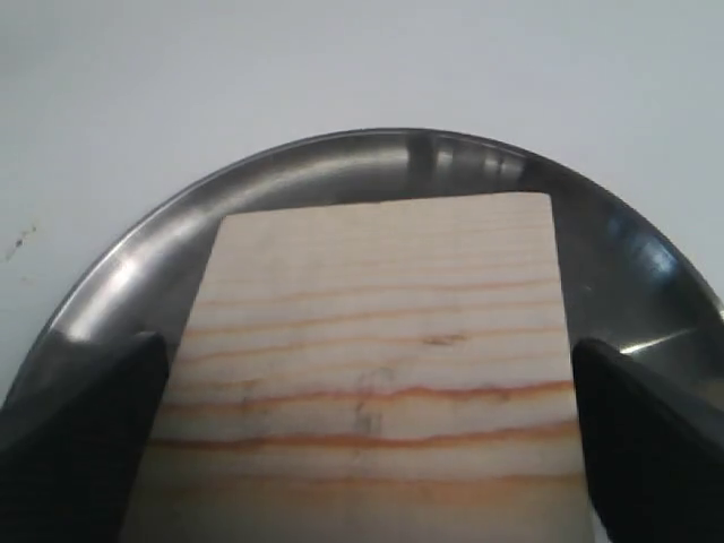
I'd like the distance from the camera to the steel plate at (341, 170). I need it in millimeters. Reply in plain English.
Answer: The distance between the camera and the steel plate at (341, 170) comes out to 246 millimetres.
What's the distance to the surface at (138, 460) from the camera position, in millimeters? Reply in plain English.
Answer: Relative to the camera, the surface at (138, 460) sits at a depth of 106 millimetres.
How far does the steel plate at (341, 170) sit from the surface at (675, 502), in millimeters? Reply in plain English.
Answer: Going straight from the surface at (675, 502) to the steel plate at (341, 170) covers 187 millimetres.
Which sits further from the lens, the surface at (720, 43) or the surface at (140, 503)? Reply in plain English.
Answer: Of the surface at (140, 503) and the surface at (720, 43), the camera is farther from the surface at (720, 43).
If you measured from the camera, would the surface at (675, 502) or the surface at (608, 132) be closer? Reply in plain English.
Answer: The nearer to the camera, of the surface at (675, 502) and the surface at (608, 132), is the surface at (675, 502).
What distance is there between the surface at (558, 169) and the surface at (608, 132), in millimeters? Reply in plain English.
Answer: The actual distance between the surface at (558, 169) and the surface at (608, 132) is close to 44 millimetres.
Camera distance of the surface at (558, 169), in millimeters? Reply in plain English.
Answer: The scene depth at the surface at (558, 169) is 223 millimetres.
